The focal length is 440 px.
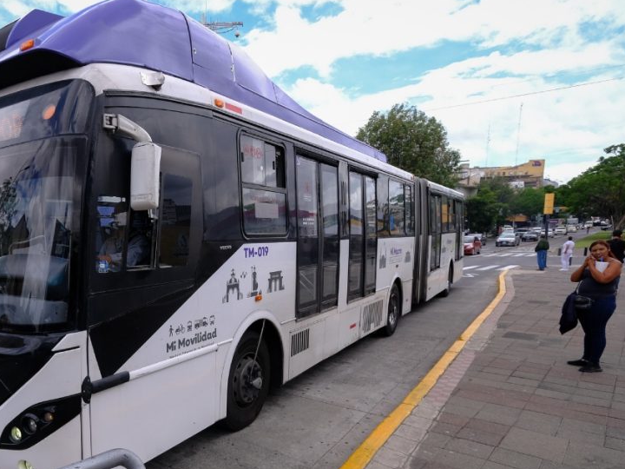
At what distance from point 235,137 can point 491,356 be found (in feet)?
16.9

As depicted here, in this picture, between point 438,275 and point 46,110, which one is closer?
point 46,110

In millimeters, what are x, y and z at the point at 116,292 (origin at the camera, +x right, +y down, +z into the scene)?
(-1297, 382, 2774)

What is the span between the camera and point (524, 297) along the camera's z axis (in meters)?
12.6

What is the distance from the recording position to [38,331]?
97.1 inches

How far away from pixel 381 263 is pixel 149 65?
5.21 meters

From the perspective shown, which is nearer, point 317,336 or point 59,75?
point 59,75

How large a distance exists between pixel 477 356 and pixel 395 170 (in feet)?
12.2

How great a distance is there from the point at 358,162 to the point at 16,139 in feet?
15.9

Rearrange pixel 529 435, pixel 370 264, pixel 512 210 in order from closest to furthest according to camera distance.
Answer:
pixel 529 435 → pixel 370 264 → pixel 512 210

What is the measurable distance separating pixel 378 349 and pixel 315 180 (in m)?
3.37

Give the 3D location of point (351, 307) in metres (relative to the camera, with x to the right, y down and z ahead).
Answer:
(0.56, 1.06, 6.41)

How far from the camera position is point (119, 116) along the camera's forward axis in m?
2.68

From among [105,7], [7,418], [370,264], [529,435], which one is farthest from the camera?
[370,264]

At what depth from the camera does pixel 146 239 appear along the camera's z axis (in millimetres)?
3006

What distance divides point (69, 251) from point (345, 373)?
4.41 metres

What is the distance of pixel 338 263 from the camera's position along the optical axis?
19.5 feet

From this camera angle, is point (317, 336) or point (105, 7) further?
point (317, 336)

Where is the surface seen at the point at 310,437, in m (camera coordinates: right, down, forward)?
(-0.03, 1.95, 4.18)

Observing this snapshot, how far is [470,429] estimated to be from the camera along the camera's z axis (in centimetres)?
432

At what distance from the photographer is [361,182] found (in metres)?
6.89

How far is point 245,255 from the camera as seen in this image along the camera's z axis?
408 centimetres

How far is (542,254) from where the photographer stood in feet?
68.0
